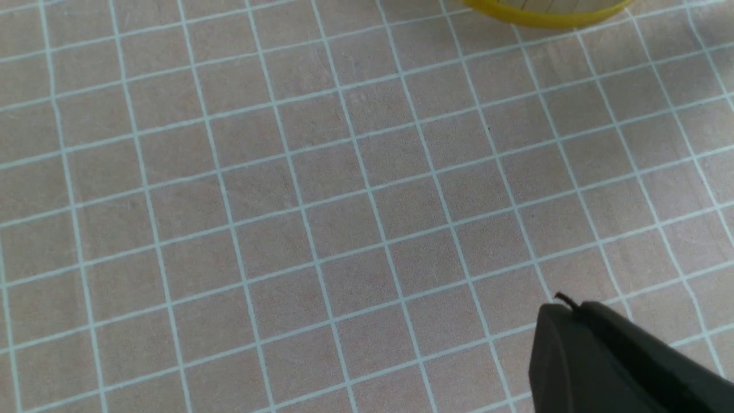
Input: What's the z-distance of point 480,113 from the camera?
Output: It's roughly 0.386 m from the lens.
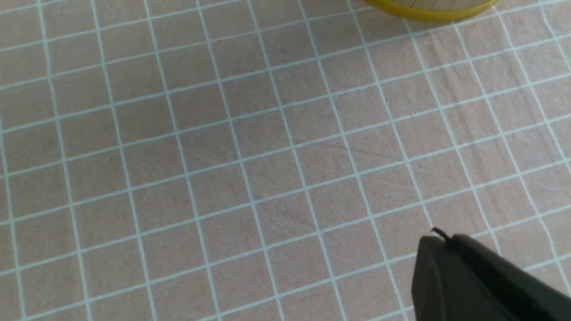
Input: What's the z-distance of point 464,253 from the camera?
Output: It's roughly 0.103 m from the lens.
